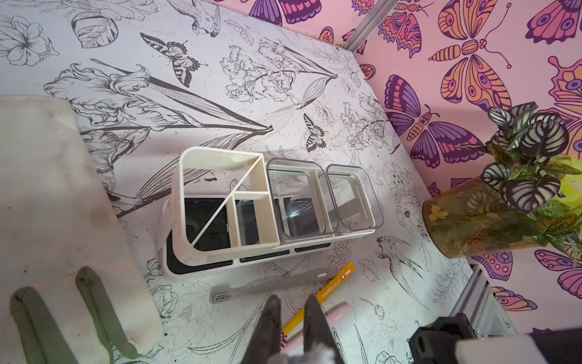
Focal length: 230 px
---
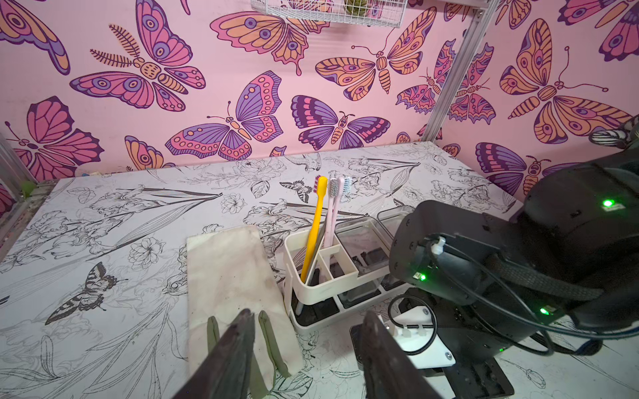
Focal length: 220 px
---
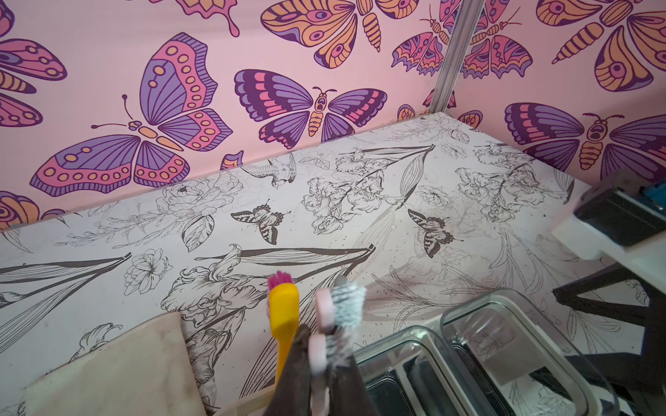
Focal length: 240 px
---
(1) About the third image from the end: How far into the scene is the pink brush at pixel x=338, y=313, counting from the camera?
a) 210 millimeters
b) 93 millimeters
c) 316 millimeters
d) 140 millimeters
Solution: c) 316 millimeters
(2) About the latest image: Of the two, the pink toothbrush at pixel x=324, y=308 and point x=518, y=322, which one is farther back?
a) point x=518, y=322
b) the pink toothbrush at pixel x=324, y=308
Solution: a) point x=518, y=322
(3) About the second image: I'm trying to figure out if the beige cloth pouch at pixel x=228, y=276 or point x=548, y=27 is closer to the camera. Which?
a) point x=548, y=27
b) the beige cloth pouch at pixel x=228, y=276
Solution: b) the beige cloth pouch at pixel x=228, y=276
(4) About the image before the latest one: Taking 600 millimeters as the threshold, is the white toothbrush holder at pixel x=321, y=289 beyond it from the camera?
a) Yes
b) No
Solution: b) No
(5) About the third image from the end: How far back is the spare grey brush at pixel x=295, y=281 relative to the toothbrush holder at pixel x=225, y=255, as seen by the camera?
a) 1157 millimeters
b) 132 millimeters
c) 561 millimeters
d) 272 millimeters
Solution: b) 132 millimeters
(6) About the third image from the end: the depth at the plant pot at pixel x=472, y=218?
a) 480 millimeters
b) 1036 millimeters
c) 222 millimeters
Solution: a) 480 millimeters
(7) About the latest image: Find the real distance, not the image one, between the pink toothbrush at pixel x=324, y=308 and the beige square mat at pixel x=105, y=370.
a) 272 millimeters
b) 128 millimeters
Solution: a) 272 millimeters
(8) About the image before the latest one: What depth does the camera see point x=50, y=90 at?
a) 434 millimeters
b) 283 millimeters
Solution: a) 434 millimeters
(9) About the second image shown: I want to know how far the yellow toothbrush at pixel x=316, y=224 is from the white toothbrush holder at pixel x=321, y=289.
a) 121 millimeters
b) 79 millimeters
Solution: b) 79 millimeters
